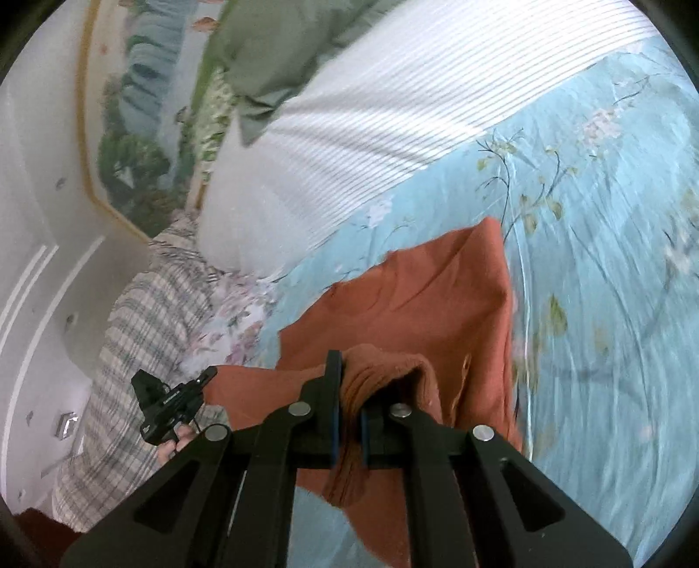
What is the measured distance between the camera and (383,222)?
1.494 feet

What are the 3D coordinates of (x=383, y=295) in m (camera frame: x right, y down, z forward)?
(0.049, 0.007, 0.362)

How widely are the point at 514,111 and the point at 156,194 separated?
1.375 meters

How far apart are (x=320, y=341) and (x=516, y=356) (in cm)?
31.8

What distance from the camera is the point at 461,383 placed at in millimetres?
178

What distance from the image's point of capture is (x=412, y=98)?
0.335 meters

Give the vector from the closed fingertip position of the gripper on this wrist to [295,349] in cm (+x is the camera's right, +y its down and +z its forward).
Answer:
(-9.7, 7.3, 35.7)

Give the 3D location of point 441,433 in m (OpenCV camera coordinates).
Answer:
(0.026, 0.040, 0.065)

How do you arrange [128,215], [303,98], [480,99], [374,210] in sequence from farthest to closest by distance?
[128,215] > [374,210] > [303,98] > [480,99]

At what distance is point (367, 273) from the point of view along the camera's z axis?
1.327 ft

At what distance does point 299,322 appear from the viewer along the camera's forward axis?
0.523 m

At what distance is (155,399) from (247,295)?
1.787ft

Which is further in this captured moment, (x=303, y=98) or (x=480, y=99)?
(x=303, y=98)

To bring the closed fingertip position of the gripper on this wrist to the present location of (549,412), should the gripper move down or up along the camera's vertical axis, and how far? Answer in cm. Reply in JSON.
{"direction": "down", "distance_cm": 3.9}

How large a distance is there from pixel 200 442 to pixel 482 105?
46.7cm

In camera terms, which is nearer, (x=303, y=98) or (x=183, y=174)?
(x=303, y=98)

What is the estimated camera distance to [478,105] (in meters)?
0.298

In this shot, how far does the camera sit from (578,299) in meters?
0.140

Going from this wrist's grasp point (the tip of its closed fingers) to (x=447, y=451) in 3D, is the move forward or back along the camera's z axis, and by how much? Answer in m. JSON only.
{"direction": "back", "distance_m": 0.072}

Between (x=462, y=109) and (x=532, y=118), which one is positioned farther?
(x=462, y=109)

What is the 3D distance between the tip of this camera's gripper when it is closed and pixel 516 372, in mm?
127

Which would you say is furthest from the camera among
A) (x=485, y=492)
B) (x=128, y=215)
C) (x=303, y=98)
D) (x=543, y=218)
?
(x=128, y=215)

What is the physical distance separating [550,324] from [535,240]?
0.080m

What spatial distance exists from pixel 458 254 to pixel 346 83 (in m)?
0.326

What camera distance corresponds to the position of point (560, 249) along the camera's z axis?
166 mm

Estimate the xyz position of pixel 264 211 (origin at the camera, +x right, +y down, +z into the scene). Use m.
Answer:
(-0.193, -0.185, 0.595)

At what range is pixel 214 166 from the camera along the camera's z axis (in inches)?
23.20
